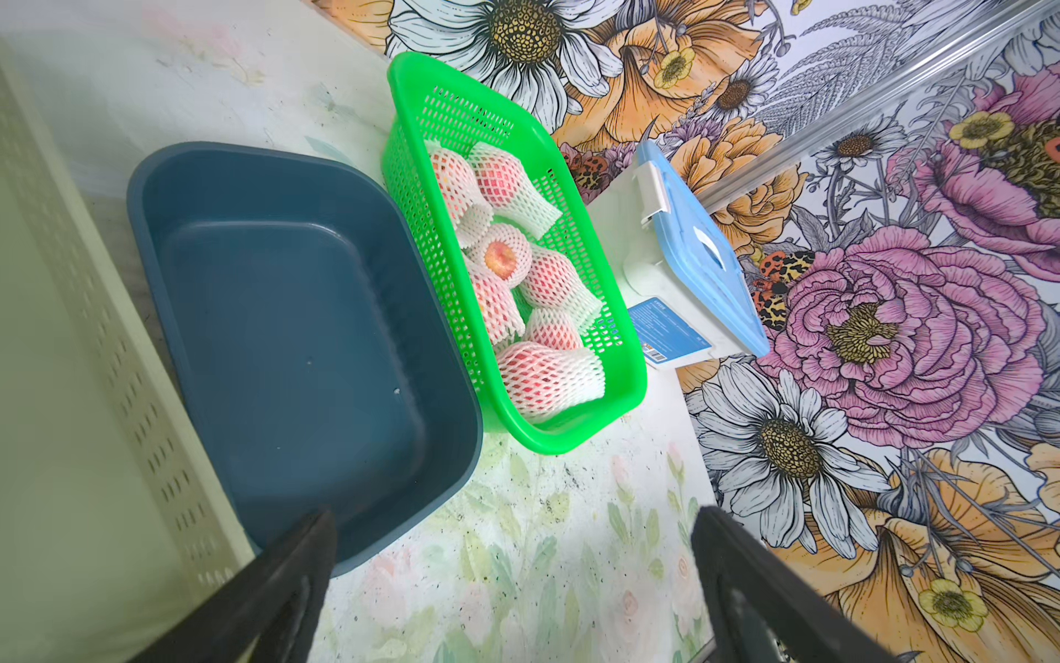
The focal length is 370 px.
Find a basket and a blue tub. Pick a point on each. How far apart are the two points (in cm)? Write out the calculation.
Basket: at (450, 111), depth ≈ 42.2 cm
Blue tub: at (326, 385), depth ≈ 27.5 cm
Difference in the image plane ≈ 27.5 cm
Depth difference = 42.2 - 27.5 = 14.7 cm
Total distance = √(difference in the image plane² + depth difference²) = √(27.5² + 14.7²) = 31.2 cm
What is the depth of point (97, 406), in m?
0.191
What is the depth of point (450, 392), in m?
0.295
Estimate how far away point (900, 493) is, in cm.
58.0
